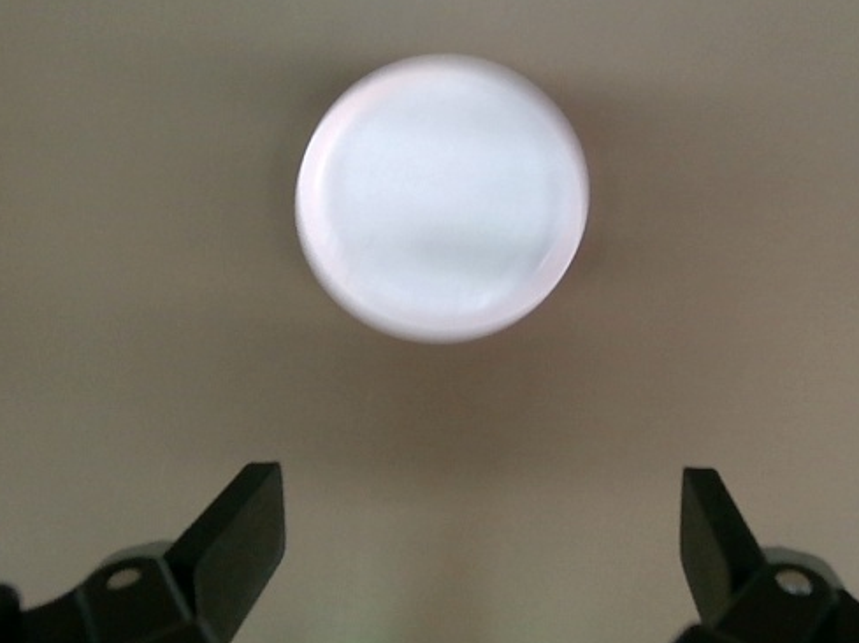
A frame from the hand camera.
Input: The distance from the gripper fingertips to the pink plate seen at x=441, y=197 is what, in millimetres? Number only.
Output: 306
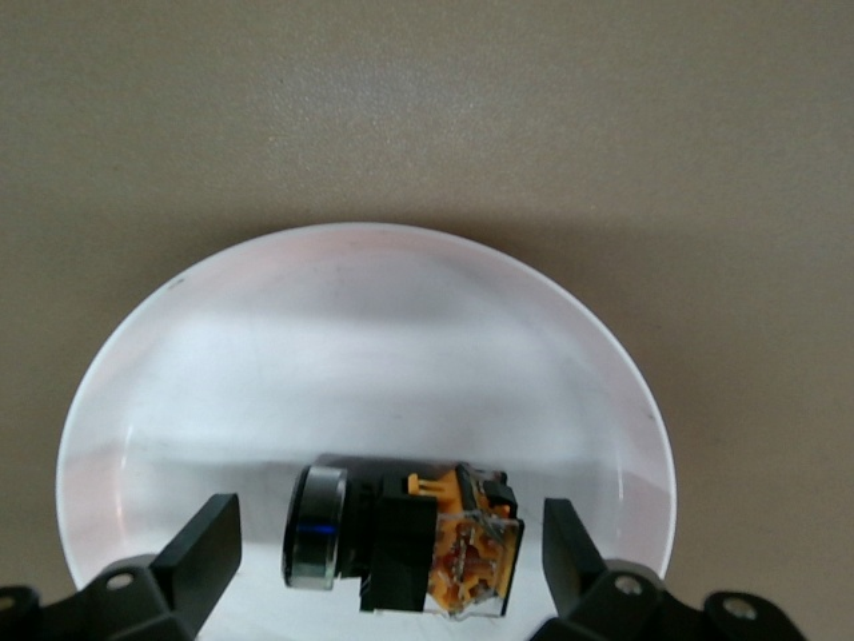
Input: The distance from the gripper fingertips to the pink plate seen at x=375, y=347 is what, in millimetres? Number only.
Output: 53
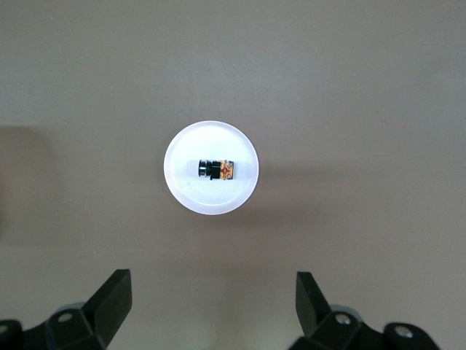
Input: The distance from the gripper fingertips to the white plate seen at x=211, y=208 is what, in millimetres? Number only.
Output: 411
